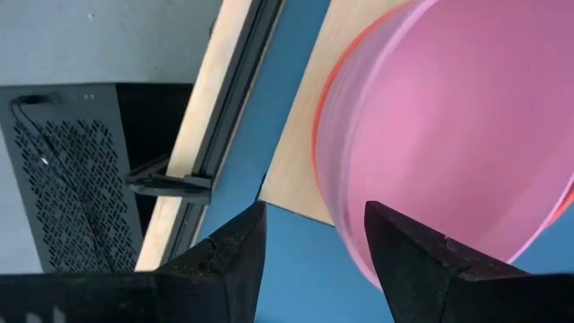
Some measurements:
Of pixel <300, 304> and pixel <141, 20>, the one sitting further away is pixel <141, 20>.
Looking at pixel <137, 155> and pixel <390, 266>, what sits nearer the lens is pixel <390, 266>.
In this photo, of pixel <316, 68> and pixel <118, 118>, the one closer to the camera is pixel <316, 68>.
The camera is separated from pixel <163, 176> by 10.2 in.
